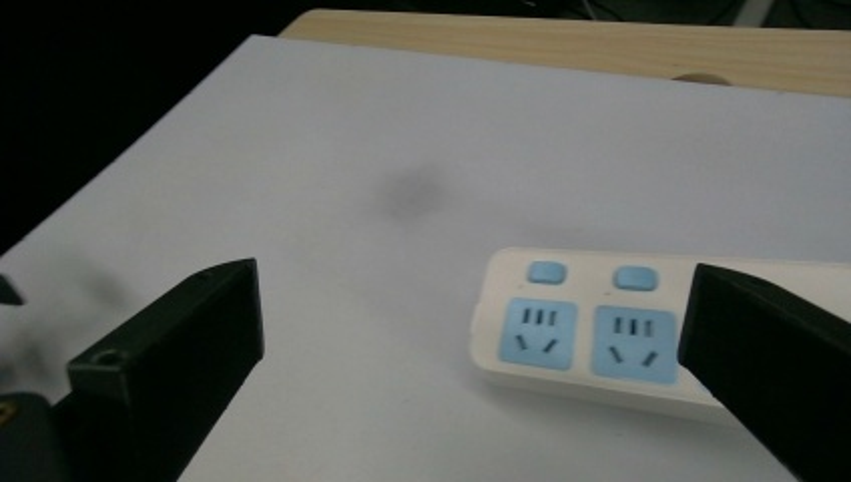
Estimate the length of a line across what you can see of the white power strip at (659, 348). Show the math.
Actual size ≈ 7.1 cm
Opposite edges: (656, 411), (664, 256)
Size in the image = √((664 − 656)² + (411 − 256)²) = 155 px
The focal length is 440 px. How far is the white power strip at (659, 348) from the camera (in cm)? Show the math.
Depth = focal length × actual size / size in the image = 440 × 7.1 / 155 = 20.2 cm
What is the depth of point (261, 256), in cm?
34.3
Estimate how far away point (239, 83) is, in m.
0.528
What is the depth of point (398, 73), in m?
0.426
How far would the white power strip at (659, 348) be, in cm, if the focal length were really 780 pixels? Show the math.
Depth = focal length × actual size / size in the image = 780 × 7.1 / 155 = 35.7 cm
